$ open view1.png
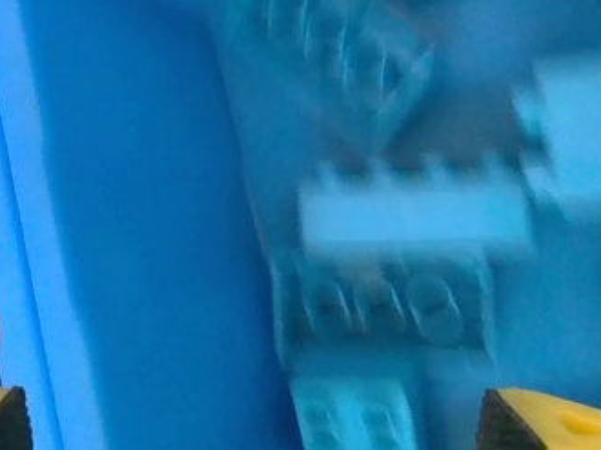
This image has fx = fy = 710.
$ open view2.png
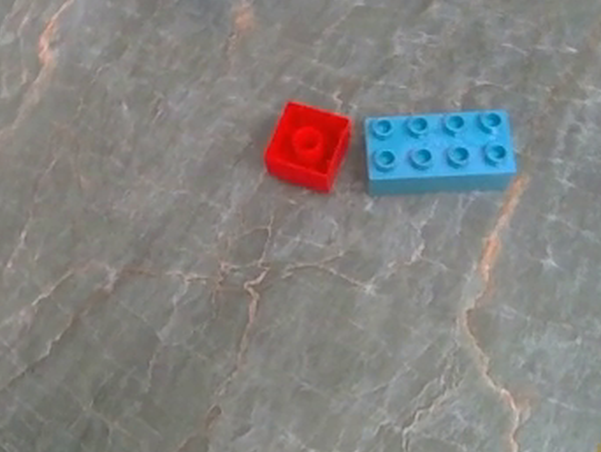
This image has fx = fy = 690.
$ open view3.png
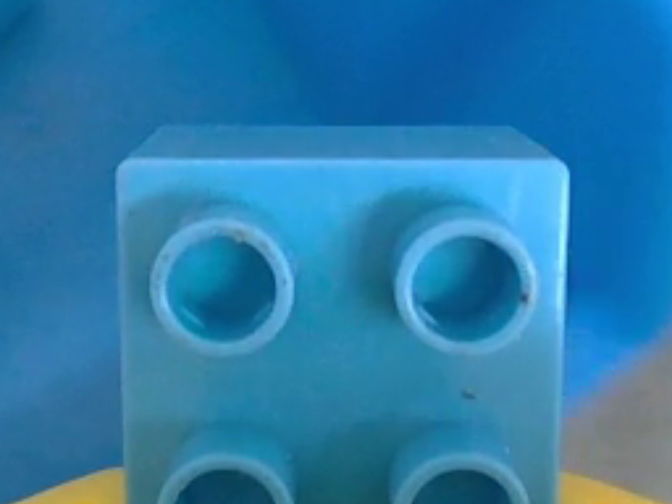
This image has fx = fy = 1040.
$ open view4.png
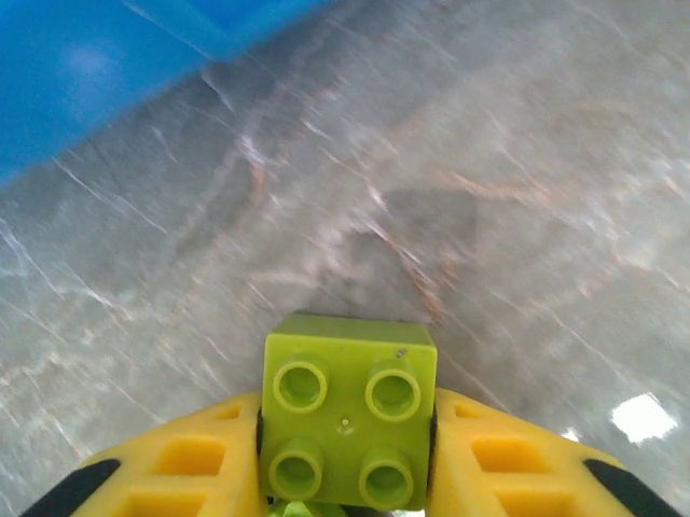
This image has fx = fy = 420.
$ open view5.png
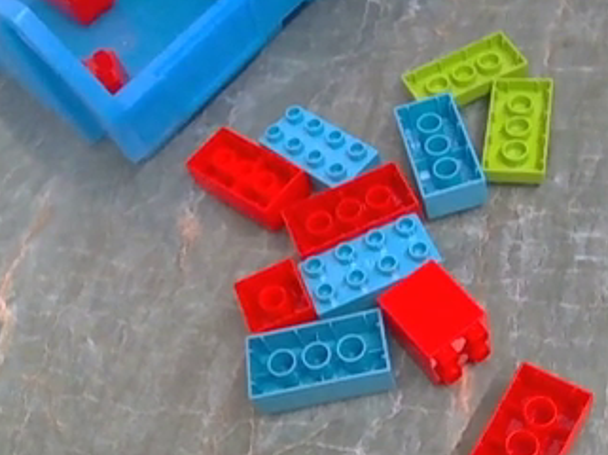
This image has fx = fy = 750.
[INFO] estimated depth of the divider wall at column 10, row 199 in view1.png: 0.15 meters.
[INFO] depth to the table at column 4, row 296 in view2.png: 0.32 meters.
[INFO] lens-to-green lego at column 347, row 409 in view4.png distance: 0.08 meters.
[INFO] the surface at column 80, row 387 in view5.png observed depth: 0.38 meters.
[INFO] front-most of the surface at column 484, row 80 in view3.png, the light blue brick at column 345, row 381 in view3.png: The light blue brick at column 345, row 381 in view3.png.
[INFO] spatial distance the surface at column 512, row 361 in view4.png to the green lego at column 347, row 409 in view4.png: 0.04 meters.
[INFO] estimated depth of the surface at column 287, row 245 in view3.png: 0.07 meters.
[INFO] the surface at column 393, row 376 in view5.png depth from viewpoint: 0.32 meters.
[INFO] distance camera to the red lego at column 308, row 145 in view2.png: 0.33 meters.
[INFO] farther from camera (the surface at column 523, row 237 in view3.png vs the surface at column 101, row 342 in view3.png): The surface at column 101, row 342 in view3.png.
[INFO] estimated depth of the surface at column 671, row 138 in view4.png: 0.09 meters.
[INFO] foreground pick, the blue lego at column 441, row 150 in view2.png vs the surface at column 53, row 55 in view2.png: The blue lego at column 441, row 150 in view2.png.
